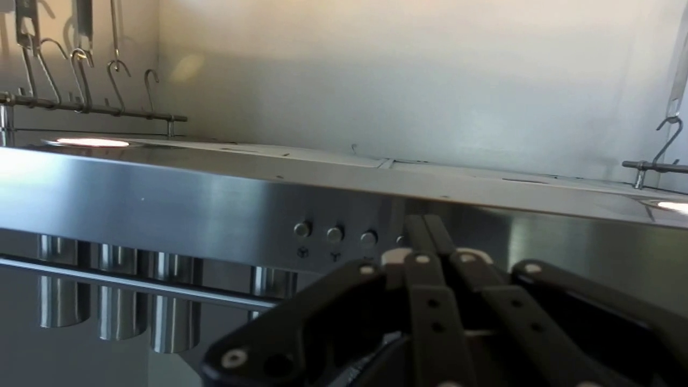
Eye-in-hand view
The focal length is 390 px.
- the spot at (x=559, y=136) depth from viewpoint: 0.683 metres
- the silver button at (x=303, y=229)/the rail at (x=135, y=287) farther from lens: the rail
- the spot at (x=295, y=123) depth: 0.748 metres
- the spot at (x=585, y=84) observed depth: 0.672 metres
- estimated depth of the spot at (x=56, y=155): 0.239 metres
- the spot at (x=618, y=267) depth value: 0.206 metres
